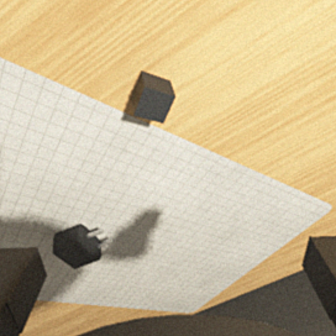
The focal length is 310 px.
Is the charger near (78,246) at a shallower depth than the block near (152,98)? no
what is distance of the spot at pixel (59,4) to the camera 7.2in
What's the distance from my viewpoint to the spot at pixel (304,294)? 24.7in
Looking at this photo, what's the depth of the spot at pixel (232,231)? 14.0in
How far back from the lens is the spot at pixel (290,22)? 8.2in
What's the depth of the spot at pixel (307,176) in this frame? 12.2in
